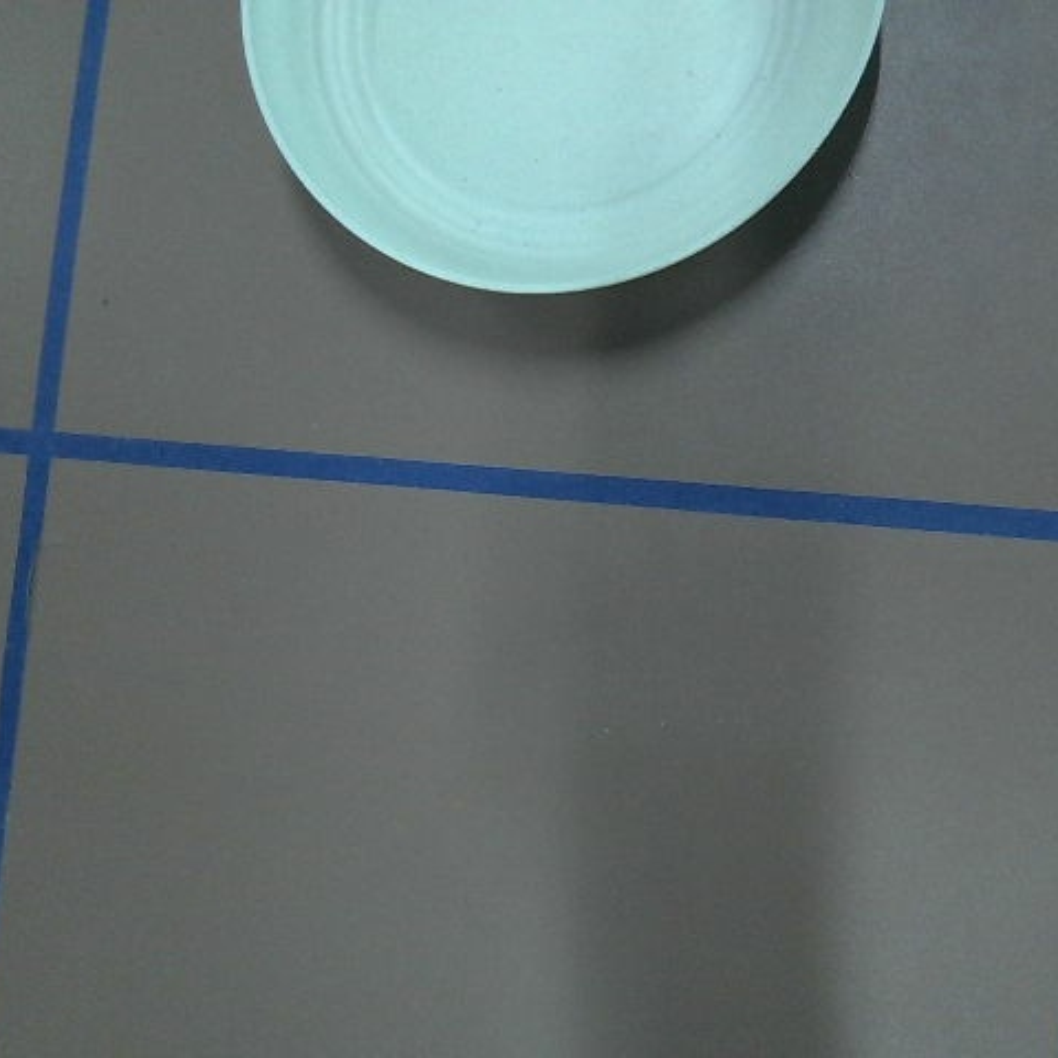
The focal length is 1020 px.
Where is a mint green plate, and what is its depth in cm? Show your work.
Position in the image: (510, 144)
Endpoints: (278, 146), (816, 146)
Apparent size = 816 − 278 = 538 px
Actual size ≈ 18.9 cm
Depth = focal length × actual size ÷ apparent size = 1020 × 18.9 ÷ 538 = 35.8 cm
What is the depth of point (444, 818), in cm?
37.5
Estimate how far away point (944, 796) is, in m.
0.35
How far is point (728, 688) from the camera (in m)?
0.36
